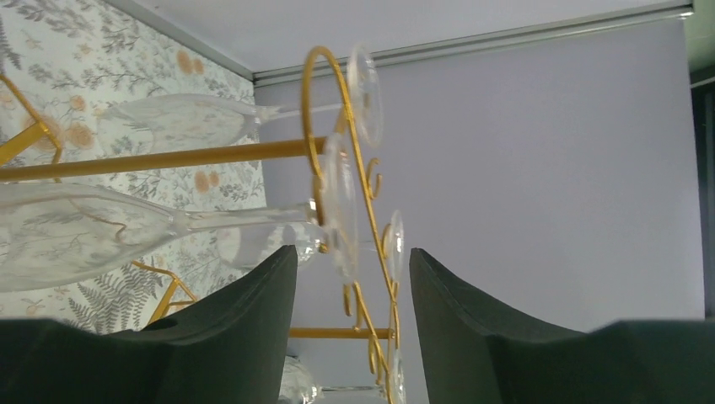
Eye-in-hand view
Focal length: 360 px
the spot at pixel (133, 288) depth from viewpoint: 46.1cm.
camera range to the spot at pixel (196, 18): 58.9cm.
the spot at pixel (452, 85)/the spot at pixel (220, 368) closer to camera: The spot at pixel (220, 368).
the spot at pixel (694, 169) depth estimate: 74.2cm.
